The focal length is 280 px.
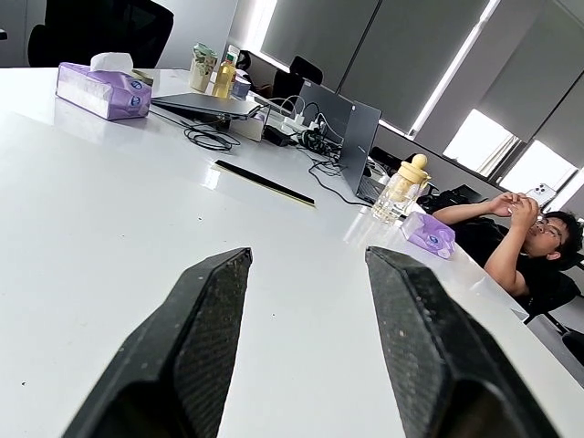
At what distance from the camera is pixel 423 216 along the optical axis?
27.75 inches

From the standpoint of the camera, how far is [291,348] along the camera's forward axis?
0.255m

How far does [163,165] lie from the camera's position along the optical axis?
441 mm

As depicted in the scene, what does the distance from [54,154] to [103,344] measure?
0.918 ft

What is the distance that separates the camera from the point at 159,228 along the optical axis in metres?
0.309

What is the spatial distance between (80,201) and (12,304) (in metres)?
0.142

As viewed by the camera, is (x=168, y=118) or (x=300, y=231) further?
(x=168, y=118)

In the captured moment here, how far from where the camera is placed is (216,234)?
1.142 ft

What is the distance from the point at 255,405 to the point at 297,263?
0.662ft

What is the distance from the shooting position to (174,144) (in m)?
0.530

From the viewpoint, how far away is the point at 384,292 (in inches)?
3.24

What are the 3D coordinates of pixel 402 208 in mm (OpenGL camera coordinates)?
(261, 74, -719)

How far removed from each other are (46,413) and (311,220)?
1.409 ft

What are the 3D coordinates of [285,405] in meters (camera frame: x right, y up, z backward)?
(-0.013, -0.126, -0.208)

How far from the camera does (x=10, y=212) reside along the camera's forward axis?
239 millimetres

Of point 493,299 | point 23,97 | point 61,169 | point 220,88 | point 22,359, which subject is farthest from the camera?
point 220,88

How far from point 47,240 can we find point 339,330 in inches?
11.15

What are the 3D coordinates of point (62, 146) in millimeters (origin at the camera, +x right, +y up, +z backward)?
(-309, 117, -357)

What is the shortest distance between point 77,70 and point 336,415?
24.37 inches

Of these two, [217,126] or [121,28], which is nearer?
[217,126]

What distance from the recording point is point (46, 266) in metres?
0.214

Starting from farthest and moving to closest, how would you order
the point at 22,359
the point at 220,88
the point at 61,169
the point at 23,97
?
the point at 220,88, the point at 23,97, the point at 61,169, the point at 22,359

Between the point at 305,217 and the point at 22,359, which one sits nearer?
the point at 22,359
